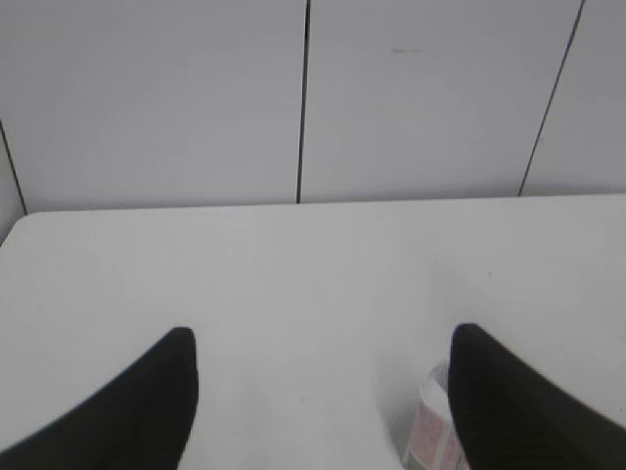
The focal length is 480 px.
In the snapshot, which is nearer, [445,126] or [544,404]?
[544,404]

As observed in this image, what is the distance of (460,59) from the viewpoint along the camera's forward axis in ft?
1.945

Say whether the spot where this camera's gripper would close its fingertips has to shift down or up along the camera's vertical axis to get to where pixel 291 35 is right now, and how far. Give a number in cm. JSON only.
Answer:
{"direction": "up", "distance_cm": 24.5}

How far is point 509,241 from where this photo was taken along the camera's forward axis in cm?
63.1

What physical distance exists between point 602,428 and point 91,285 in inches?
20.73

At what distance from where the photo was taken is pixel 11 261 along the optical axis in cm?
54.3

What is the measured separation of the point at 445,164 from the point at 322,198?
0.179m

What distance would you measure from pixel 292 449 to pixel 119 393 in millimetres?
322

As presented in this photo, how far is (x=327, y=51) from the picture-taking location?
0.567 m

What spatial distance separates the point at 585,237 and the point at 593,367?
0.245m

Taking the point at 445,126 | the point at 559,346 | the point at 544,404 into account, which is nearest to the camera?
the point at 544,404

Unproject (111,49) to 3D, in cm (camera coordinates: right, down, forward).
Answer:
(-22.5, -19.0, 53.5)

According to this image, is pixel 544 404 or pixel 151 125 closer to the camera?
pixel 544 404

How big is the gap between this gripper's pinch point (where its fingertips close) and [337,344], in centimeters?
35.5

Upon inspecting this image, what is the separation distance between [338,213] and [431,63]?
227mm

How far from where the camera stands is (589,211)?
0.711 metres

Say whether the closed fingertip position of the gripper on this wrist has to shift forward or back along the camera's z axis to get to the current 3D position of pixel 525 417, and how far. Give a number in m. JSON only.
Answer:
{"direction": "back", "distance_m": 0.039}

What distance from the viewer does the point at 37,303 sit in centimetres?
49.1

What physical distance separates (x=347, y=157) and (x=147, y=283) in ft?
0.985

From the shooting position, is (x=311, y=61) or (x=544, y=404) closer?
(x=544, y=404)

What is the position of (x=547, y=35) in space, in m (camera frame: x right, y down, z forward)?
(0.282, -0.227, 0.591)

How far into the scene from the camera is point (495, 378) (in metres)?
0.093

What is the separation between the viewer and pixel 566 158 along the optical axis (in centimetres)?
69.3

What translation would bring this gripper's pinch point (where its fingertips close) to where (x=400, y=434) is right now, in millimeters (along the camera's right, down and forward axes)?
(66, 138, 268)

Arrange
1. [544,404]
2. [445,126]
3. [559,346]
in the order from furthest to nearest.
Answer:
1. [445,126]
2. [559,346]
3. [544,404]

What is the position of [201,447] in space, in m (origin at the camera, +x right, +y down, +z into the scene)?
(-0.087, 0.173, 0.371)

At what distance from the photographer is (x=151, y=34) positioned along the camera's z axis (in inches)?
20.93
